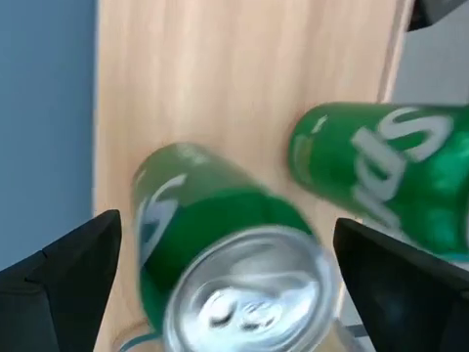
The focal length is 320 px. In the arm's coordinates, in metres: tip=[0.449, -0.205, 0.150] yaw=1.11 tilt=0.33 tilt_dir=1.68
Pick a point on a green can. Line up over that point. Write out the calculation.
Green can: pixel (228, 258)
Going straight down, the gripper lands at: (231, 229)
Error right in the image: about -0.006 m
Error up in the image: about -0.004 m
Image right, in the arm's axes = (cos(yaw), sin(yaw)) = (cos(1.11), sin(1.11)) = (0.445, 0.896)
Image up, in the arm's axes = (-sin(yaw), cos(yaw)) = (-0.896, 0.445)
Move = error right * image right + error up * image up = -0.006 * (0.445, 0.896) + (-0.004) * (-0.896, 0.445) = (0.001, -0.007) m
Goal = tip + move = (0.449, -0.205) + (0.001, -0.007) = (0.450, -0.212) m
Length of the move = sqrt(0.001^2 + (-0.007)^2) = 0.007 m
Lined up before the move (within 0.02 m)? 0.007 < 0.02, so yes
